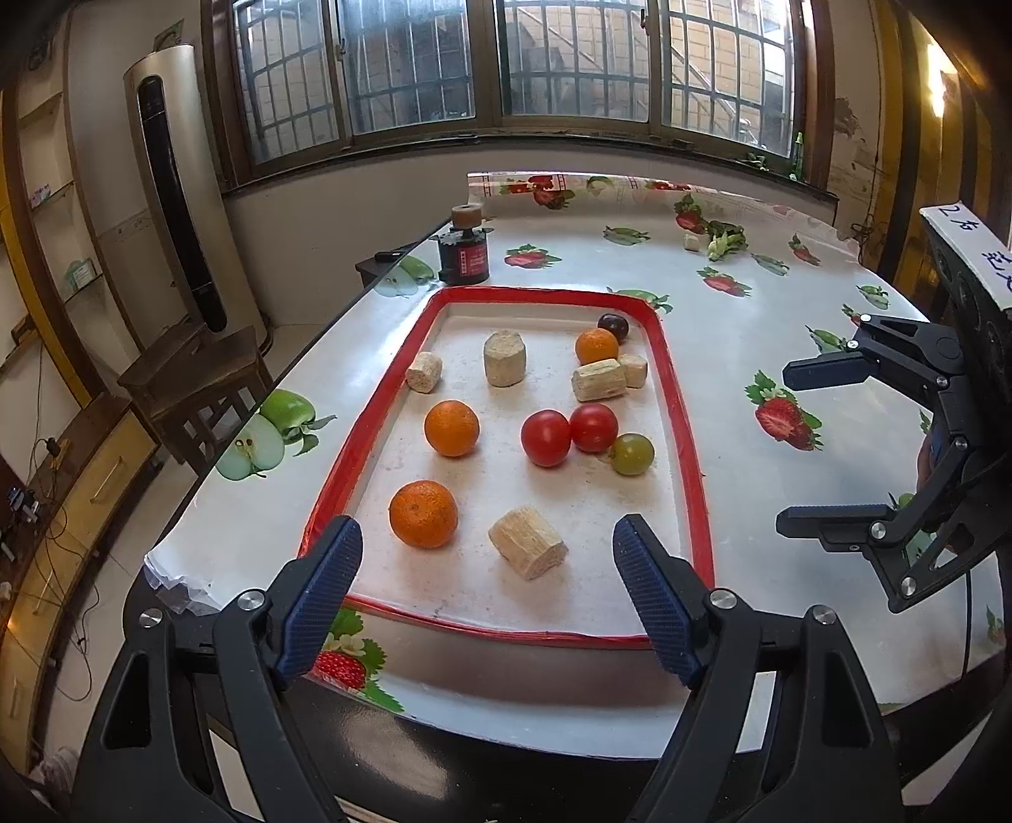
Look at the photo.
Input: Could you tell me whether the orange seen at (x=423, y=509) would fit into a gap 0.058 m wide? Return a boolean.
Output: true
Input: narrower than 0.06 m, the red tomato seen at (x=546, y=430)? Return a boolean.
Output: true
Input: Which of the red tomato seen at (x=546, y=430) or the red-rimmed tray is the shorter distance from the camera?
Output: red-rimmed tray
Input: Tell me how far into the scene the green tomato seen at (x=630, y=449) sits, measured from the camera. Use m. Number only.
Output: 0.220
